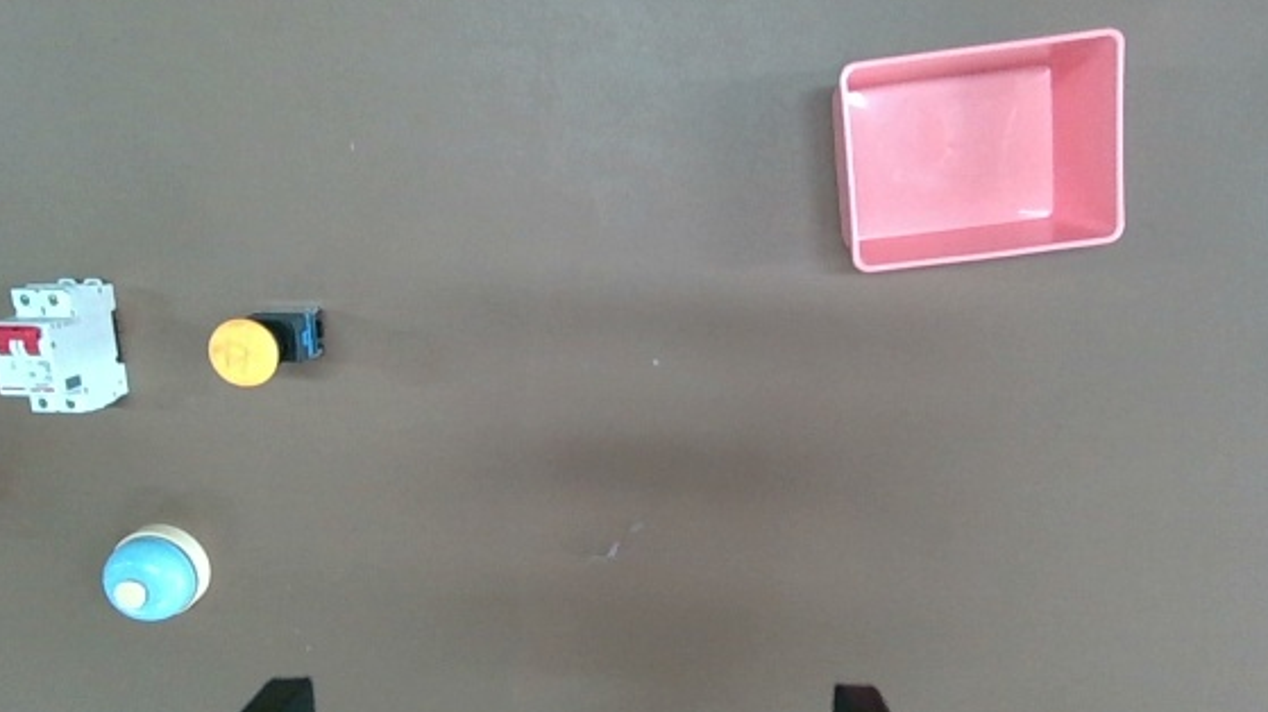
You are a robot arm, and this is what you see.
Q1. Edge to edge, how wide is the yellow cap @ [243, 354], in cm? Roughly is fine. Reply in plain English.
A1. The yellow cap @ [243, 354] measures 4 cm across.

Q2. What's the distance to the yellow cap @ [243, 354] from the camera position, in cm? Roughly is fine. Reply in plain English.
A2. Relative to the camera, the yellow cap @ [243, 354] sits at a depth of 48 cm.

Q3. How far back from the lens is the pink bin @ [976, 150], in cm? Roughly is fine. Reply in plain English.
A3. The pink bin @ [976, 150] sits 52 cm from the camera.

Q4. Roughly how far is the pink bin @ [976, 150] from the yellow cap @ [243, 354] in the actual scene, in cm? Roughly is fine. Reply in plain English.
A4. The yellow cap @ [243, 354] lies at a distance from the pink bin @ [976, 150] of about 44 cm.

